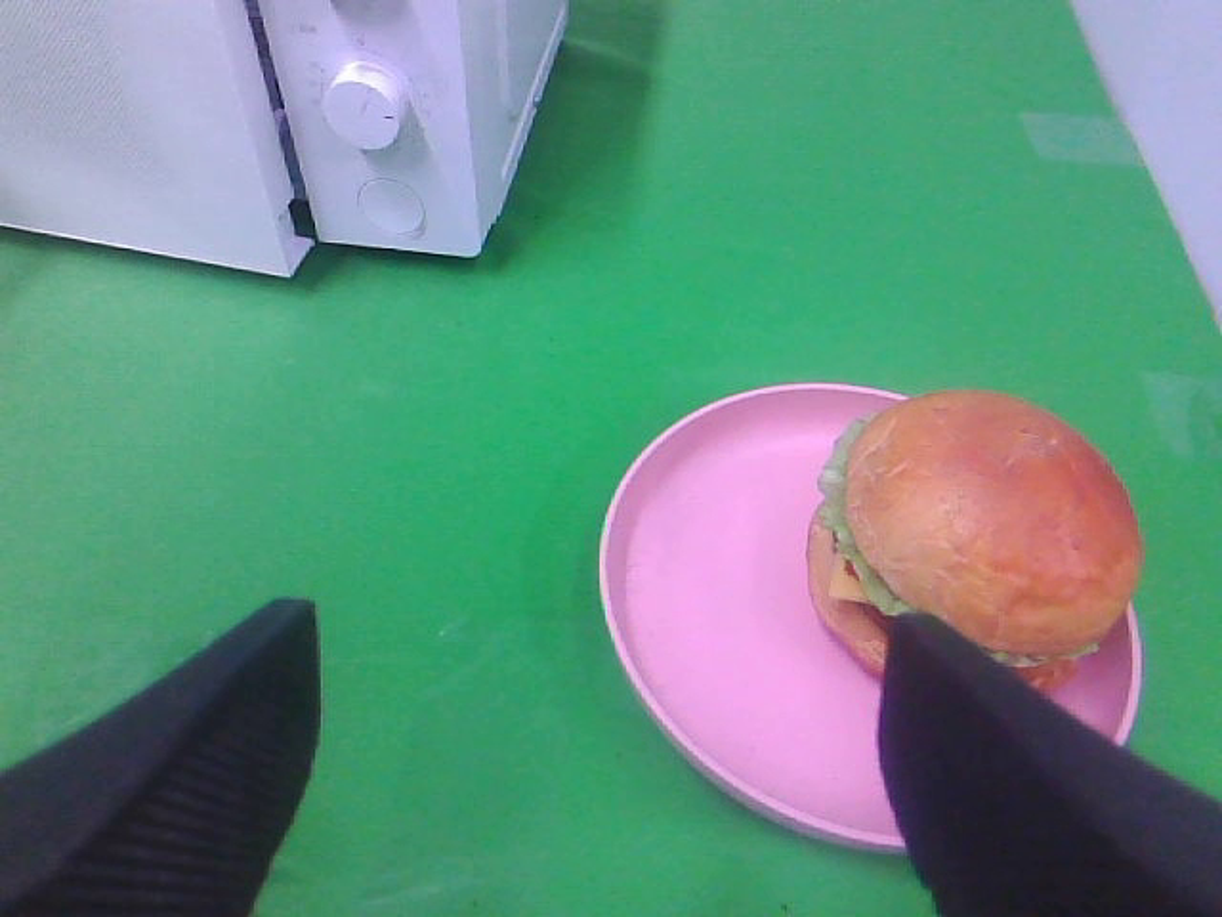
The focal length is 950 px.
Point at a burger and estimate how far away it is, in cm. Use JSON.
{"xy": [969, 511], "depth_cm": 31.1}
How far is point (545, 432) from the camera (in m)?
0.459
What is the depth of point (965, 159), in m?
0.610
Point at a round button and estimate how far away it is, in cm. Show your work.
Location: (388, 201)
Opposite edges: (362, 191), (425, 222)
Size in pixels = √((425 − 362)² + (222 − 191)²) = 70 px
Physical size ≈ 3.5 cm
Depth = focal length × physical size ÷ size in pixels = 950 × 3.5 ÷ 70 = 47.5 cm
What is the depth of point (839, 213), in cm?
57.3
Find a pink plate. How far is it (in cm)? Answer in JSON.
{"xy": [728, 654], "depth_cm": 38.1}
